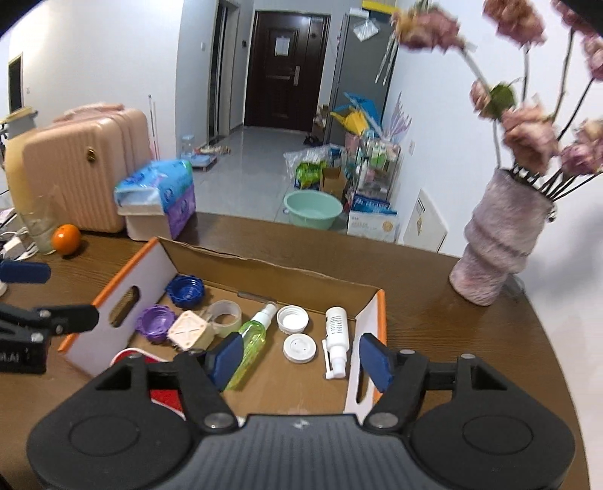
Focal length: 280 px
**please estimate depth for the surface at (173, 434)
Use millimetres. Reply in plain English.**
It's 47 mm away.

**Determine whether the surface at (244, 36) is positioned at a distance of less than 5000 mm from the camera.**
Yes

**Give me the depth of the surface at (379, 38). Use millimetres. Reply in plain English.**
Around 1883 mm.

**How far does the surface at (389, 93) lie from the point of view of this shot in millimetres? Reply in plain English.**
Its depth is about 2178 mm.

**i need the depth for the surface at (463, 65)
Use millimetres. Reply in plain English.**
The surface at (463, 65) sits about 826 mm away.

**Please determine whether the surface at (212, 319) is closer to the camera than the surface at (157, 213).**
Yes

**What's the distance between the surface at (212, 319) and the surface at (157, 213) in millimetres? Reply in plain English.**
That's roughly 210 mm.

